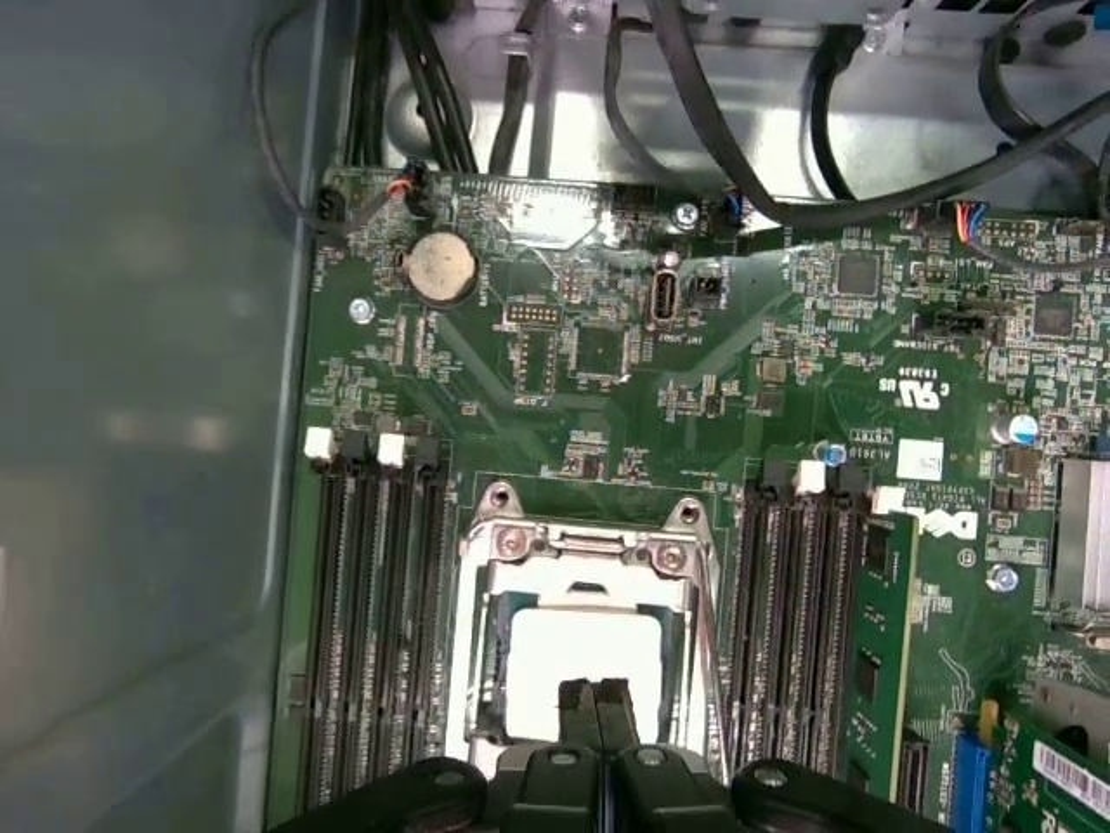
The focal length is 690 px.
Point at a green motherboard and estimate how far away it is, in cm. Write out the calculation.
Position in the image: (618, 351)
Opposite edges: (295, 500), (1058, 500)
Size in pixels = 1058 - 295 = 763 px
True size ≈ 22.5 cm
Distance from the camera = focal length × true size / size in pixels = 690 × 22.5 / 763 = 20.3 cm
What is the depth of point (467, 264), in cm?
20.0
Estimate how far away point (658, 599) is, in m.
0.196
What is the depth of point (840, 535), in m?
0.196
